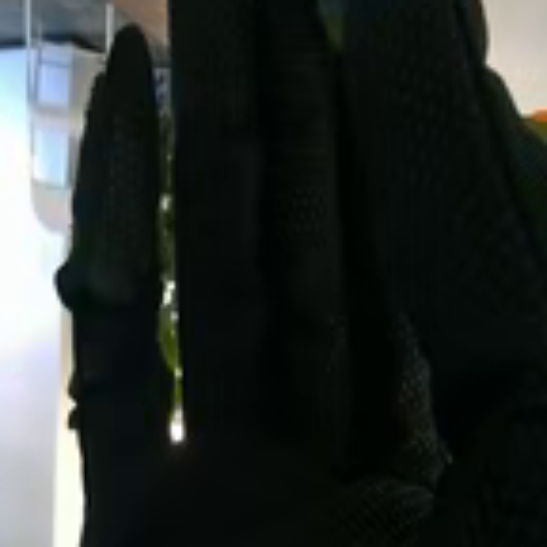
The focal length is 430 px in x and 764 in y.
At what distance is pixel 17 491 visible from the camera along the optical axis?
2.64m

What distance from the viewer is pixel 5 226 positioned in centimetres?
265.3

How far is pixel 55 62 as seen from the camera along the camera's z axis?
2556mm

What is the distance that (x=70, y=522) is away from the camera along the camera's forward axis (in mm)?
2728

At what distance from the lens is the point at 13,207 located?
8.666ft

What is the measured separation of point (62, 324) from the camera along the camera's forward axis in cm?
257.0

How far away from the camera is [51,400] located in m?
2.59

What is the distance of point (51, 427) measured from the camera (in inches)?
101.86

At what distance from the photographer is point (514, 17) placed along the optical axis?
0.15 m
